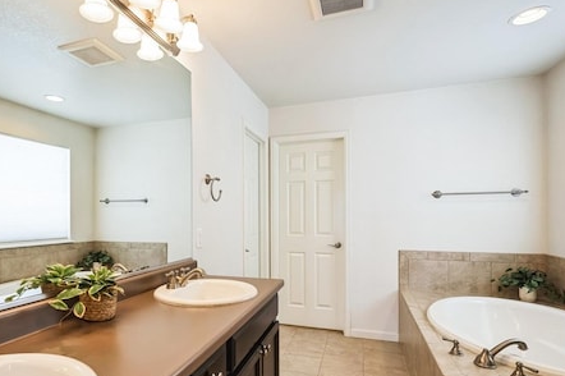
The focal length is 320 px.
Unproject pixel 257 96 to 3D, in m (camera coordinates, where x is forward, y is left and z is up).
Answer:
(3.23, 0.28, 0.88)

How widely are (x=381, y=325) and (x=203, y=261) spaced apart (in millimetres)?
2109

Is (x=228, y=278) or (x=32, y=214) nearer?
(x=32, y=214)

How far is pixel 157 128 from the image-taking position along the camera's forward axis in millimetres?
1591

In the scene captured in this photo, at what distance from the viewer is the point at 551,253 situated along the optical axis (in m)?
2.98

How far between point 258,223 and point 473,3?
7.65ft

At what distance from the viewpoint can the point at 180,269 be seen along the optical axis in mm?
1671

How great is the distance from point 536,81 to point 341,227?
6.53ft

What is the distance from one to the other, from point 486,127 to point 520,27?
0.99m

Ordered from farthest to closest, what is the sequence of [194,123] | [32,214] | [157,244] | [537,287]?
[537,287] > [194,123] > [157,244] > [32,214]

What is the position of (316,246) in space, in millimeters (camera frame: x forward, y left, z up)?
(3479, -330, -638)

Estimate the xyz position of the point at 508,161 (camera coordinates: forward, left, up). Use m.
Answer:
(3.15, -1.90, 0.20)

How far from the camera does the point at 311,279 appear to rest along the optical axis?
3.46 m

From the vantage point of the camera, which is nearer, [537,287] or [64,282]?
[64,282]

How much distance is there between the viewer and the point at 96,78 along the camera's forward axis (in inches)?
49.1

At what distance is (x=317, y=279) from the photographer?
3454 mm

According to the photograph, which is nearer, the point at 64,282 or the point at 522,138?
the point at 64,282

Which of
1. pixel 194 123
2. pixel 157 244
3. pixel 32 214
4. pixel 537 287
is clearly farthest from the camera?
pixel 537 287

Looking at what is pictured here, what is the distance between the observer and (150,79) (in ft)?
5.12

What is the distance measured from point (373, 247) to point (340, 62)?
5.69 feet

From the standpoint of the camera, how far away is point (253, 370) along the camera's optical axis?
1.26 metres

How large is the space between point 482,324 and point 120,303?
2.73 meters

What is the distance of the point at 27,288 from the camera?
0.87 metres
